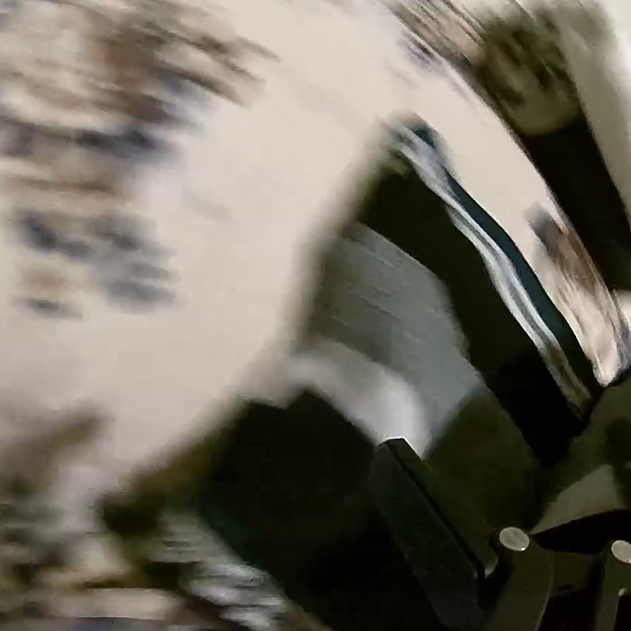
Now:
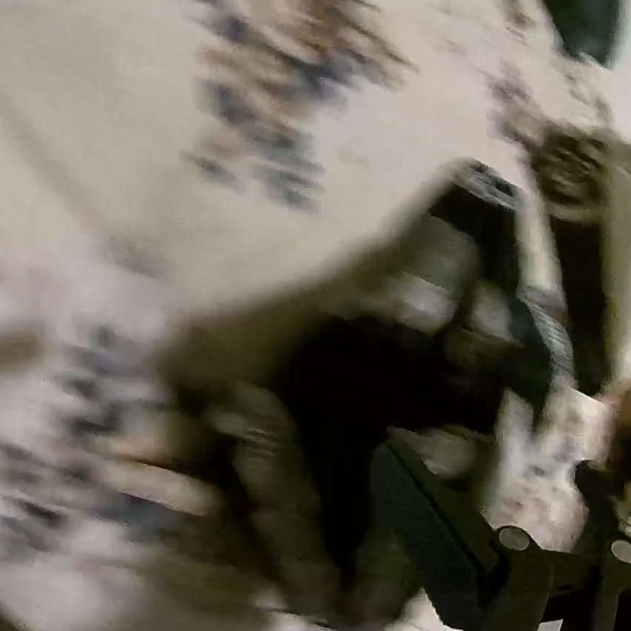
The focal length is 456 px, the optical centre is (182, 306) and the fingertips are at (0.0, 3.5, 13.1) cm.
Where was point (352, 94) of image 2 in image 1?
[189, 134]
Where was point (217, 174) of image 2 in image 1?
[52, 310]
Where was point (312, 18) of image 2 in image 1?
[116, 71]
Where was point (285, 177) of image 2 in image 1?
[128, 280]
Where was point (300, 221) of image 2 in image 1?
[163, 320]
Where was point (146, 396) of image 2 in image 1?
[76, 530]
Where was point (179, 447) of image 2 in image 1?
[125, 566]
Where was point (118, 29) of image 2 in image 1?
out of view
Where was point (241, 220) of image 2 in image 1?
[96, 346]
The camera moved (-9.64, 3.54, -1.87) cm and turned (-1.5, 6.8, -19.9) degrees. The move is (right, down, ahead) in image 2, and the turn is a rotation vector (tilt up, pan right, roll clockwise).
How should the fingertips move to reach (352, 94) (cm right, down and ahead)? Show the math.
Same point in image 1: (189, 134)
Lens distortion: too large to triangulate
Depth by eye: about 24.7 cm
Right of the camera: about 10.5 cm
Down from the camera: about -13.2 cm
Offset = (right, down, depth) - fingertips = (10.5, -13.2, 24.7) - (0.0, 3.5, 13.1) = (10.5, -16.7, 11.6) cm
Between the fingers? no
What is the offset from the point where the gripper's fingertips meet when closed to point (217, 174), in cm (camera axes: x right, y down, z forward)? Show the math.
Same point in image 1: (52, 310)
Lens distortion: small
Corrected for the turn = (52, 310) rotated by (1.5, -6.8, 19.9) degrees = (1, 242)
Disparity in x = 1 - 217 = -216 px
Pixels from centre = 1 - 182 = -181 px
Depth = (focal length * move right - pixels from centre * move ahead) / disparity = (456 * (-9.64) - (-181) * (-1.87)) / (-216) = (-4395.84 - 338.47) / (-216) = -4734.31 / (-216) = 21.9 cm
Right of the camera: about 1.7 cm
Down from the camera: about -6.5 cm
Offset = (right, down, depth) - fingertips = (1.7, -6.5, 21.9) - (0.0, 3.5, 13.1) = (1.7, -10.0, 8.8) cm
Between the fingers? no
